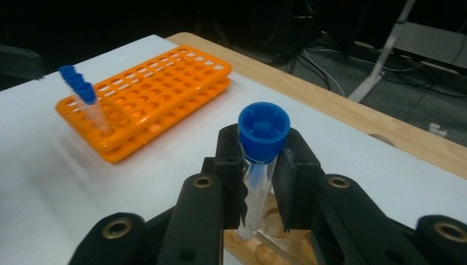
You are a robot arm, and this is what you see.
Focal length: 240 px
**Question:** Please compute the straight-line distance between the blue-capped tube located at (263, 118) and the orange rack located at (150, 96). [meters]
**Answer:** 0.291 m

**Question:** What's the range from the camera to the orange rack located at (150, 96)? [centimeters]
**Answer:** 34.1 cm

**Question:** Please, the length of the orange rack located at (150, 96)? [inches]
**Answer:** 9.4 in

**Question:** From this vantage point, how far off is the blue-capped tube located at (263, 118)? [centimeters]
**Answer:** 8.3 cm

